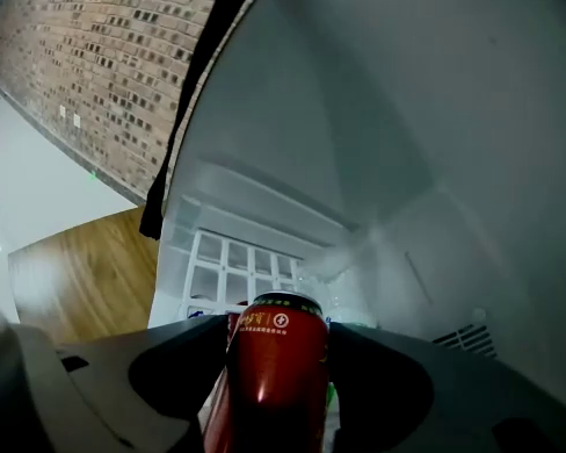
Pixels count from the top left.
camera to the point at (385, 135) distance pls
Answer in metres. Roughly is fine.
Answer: 0.11 metres
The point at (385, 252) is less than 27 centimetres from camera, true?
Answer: yes
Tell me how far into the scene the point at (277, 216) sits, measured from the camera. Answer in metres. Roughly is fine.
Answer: 0.17 metres
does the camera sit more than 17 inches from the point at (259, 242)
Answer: no
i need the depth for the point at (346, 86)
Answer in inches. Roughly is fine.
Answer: 3 inches
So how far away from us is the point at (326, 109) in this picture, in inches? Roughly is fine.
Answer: 4 inches
